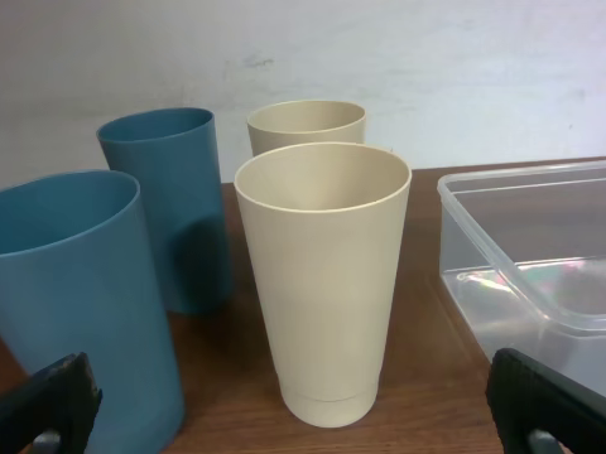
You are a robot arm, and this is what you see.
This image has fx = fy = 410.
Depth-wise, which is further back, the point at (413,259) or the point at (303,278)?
point at (413,259)
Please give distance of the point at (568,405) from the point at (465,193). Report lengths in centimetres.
32.0
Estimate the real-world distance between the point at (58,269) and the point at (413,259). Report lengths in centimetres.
33.9
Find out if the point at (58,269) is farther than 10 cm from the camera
yes
